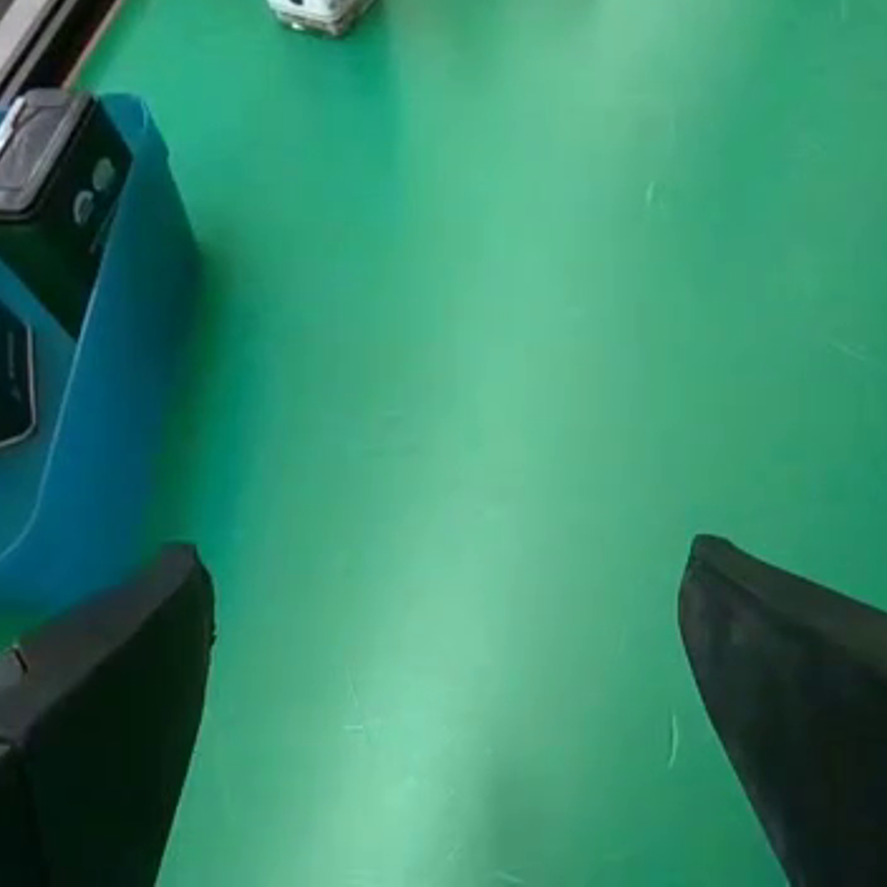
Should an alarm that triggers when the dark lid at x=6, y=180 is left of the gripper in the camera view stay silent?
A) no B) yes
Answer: A
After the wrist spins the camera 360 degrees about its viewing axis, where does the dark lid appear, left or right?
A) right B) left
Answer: B
